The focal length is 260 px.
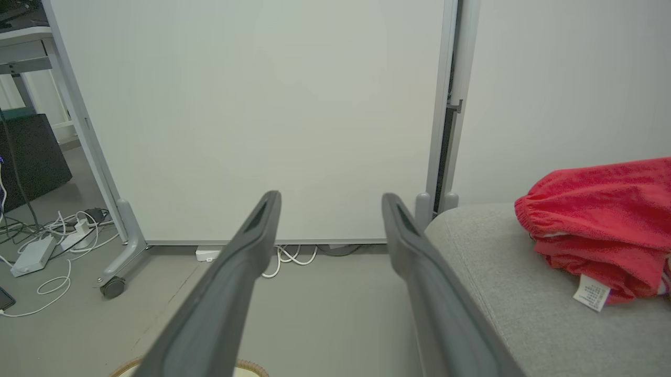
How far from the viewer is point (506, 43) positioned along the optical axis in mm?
562

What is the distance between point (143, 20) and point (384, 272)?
932 millimetres

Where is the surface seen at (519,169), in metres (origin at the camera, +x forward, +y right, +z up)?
(0.690, 0.517, 0.052)

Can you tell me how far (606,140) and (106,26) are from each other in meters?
1.311

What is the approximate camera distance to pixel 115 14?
58.9 cm

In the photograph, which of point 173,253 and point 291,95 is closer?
point 291,95

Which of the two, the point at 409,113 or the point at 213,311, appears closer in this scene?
the point at 213,311

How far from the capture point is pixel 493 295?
29.0 centimetres

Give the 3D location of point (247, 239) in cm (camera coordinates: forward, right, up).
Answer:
(8.3, -2.8, -1.7)

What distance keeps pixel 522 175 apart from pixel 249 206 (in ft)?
2.633

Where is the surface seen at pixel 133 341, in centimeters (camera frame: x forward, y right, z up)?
(62.3, -50.1, -38.8)

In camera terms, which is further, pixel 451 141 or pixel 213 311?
pixel 451 141

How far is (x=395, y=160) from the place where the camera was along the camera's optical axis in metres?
0.707

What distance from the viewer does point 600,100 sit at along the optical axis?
1.942 ft

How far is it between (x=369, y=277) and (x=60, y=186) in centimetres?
222.2

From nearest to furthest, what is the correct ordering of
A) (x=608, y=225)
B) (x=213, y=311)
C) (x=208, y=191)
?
(x=213, y=311) → (x=608, y=225) → (x=208, y=191)

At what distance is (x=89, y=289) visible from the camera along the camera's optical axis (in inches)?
31.20

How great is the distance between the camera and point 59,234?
3.466ft

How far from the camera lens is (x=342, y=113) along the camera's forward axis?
2.167ft

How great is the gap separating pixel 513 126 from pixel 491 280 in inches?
20.03

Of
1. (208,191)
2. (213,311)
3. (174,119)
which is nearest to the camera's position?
(213,311)

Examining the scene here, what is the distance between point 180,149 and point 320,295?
58.1 cm

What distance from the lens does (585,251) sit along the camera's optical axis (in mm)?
239
